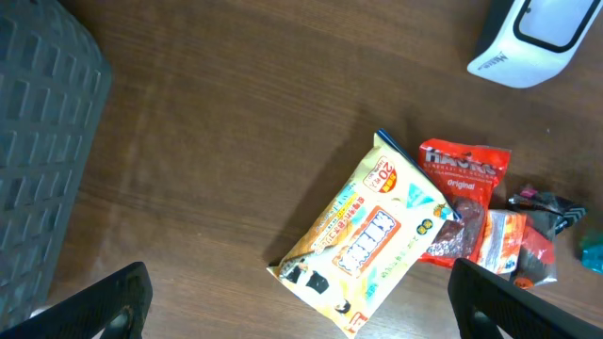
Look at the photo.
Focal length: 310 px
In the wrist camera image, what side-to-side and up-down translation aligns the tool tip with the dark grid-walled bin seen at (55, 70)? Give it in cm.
Shift it 19.3 cm to the left and 3.8 cm up.
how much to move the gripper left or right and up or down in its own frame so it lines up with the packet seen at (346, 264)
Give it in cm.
In the gripper's own frame, pointing the fingers straight at the packet seen at (346, 264) calls for a shift of 5.0 cm to the right and 17.5 cm down.
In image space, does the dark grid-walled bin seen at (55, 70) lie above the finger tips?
Yes.
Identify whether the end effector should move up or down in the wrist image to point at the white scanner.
Looks like up.
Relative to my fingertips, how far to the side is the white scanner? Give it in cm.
About 24.9 cm to the right.
